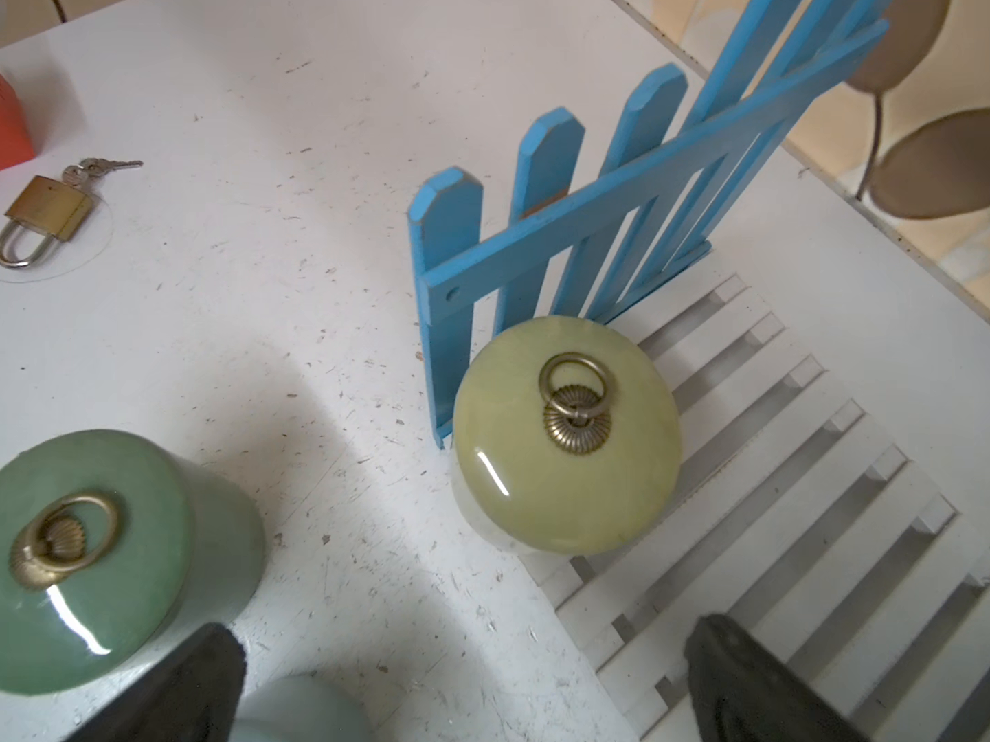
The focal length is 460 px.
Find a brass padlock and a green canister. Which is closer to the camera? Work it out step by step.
Brass padlock: pixel (50, 209), depth ≈ 28.5 cm
Green canister: pixel (105, 543), depth ≈ 14.7 cm
Depths: 14.7 < 28.5
Closer to the camera: green canister
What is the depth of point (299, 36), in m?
0.369
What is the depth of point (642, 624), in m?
0.232
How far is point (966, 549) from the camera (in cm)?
25.7
